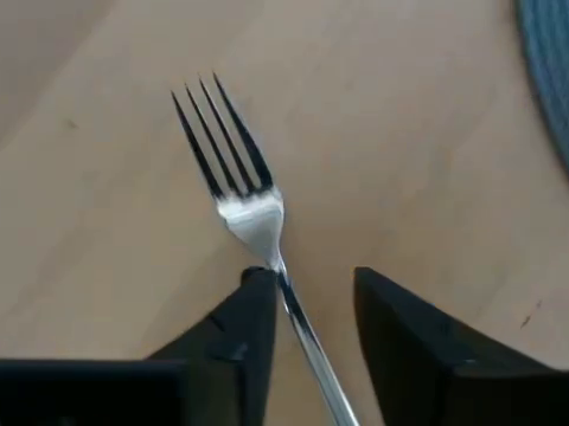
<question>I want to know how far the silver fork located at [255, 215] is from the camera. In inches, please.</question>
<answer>5.8 inches</answer>
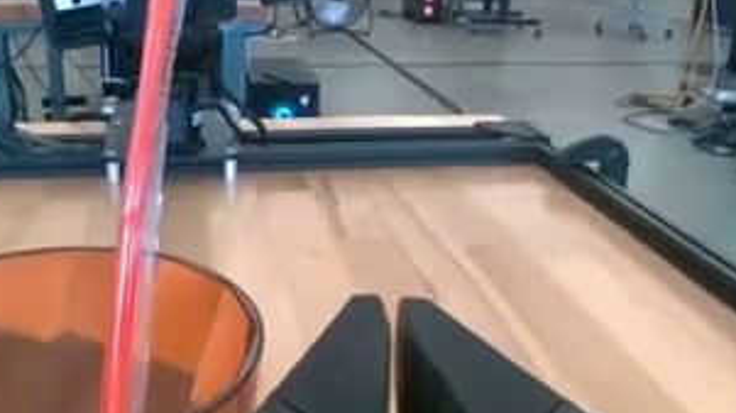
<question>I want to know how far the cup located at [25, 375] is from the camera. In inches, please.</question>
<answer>6.7 inches</answer>
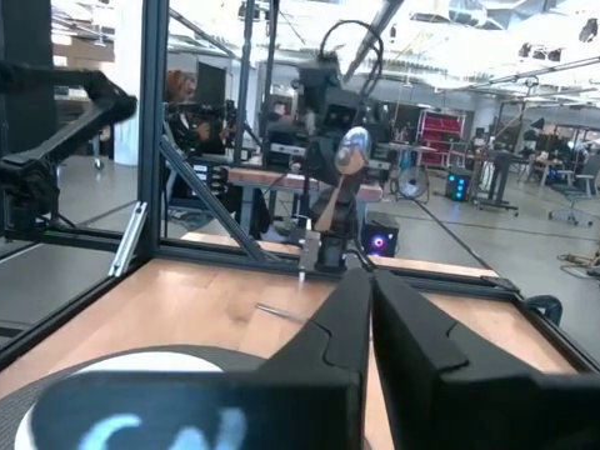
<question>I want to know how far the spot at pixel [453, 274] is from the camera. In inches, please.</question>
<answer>32.8 inches</answer>
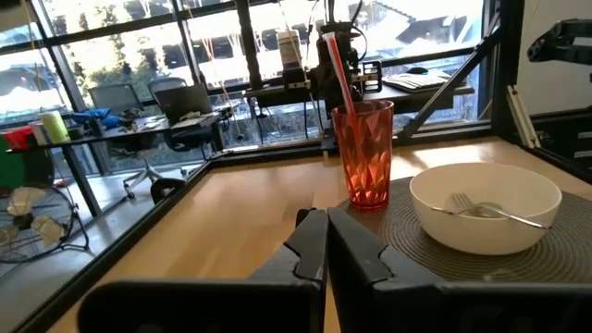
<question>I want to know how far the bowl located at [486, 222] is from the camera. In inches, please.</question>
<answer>11.9 inches</answer>
